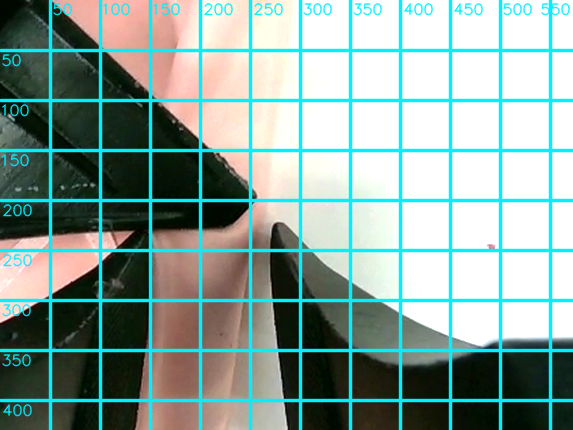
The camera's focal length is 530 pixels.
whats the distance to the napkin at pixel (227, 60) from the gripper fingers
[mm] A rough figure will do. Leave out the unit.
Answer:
50
